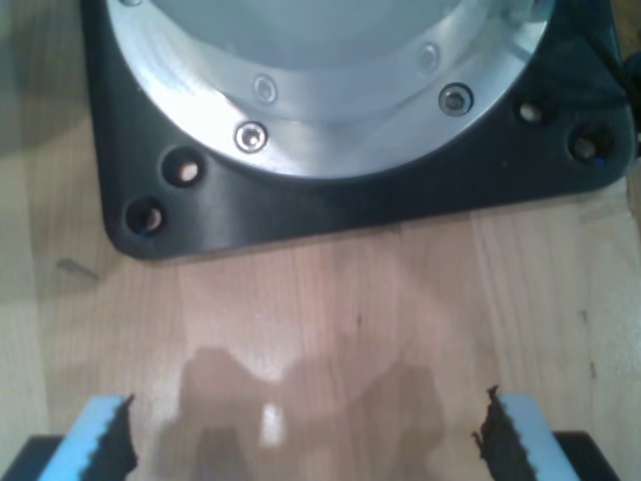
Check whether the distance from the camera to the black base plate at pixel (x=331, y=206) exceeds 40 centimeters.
no
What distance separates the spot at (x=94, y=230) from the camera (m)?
0.179 meters
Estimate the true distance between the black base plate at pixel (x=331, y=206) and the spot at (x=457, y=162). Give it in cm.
3.3 centimeters
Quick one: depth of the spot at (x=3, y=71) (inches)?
7.3 inches
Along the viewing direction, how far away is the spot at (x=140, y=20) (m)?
0.168 meters
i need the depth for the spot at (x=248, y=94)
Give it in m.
0.127 meters
